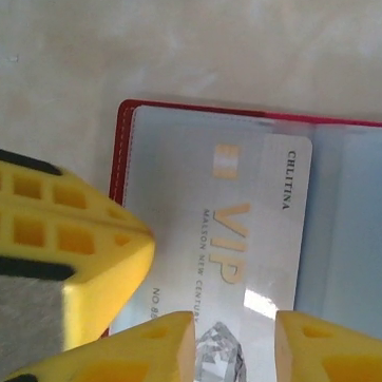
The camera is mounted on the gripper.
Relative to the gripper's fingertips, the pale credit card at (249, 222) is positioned 0.5 cm right, 0.1 cm up and 4.4 cm forward.
